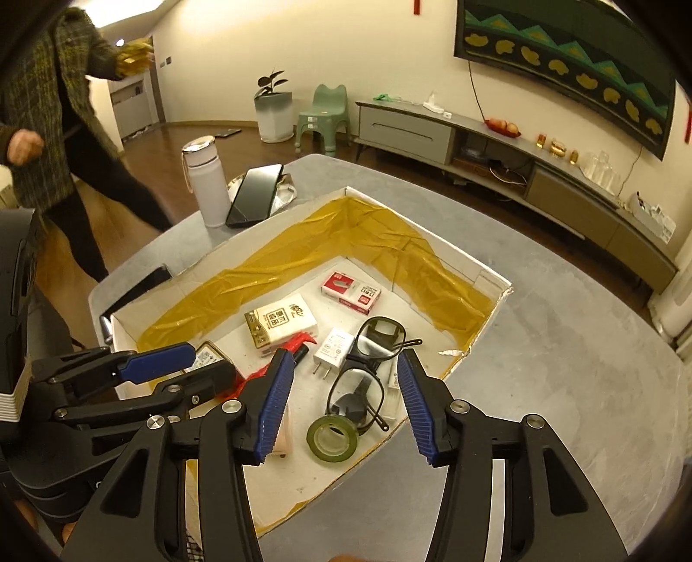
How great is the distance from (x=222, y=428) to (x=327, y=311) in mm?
266

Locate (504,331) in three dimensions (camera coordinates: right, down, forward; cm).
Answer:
(21.7, 6.2, 30.6)

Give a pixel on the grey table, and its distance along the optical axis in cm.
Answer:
[562,368], 26.1 cm

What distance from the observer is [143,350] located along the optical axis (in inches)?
8.28

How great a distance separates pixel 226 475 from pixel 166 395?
0.06m

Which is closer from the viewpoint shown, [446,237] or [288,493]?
[288,493]

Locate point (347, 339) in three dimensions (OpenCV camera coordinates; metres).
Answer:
(0.005, 0.058, 0.282)

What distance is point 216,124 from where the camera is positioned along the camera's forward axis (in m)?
2.81

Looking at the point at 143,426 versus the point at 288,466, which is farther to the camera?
the point at 288,466

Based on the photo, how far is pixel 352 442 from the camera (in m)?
0.20

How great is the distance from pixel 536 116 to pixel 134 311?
6.178 ft

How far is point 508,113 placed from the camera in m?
1.12

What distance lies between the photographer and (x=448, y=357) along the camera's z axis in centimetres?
28.4

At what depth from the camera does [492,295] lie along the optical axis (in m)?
0.22

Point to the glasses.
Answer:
(368,372)

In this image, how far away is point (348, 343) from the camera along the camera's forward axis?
0.28 metres

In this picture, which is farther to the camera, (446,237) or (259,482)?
(446,237)

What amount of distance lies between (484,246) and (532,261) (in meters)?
0.10

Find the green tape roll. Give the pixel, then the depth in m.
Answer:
[332,439], 0.213 m

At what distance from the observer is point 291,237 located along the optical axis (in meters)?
0.29
